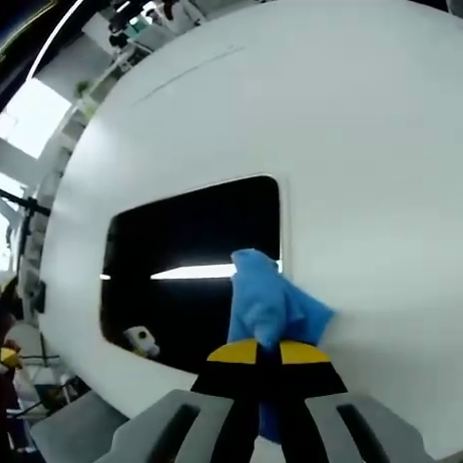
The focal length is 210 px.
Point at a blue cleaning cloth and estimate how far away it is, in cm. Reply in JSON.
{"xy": [272, 311], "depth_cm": 10.5}
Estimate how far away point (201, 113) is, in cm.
22.5
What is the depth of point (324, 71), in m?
0.179
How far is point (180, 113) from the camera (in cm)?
24.6
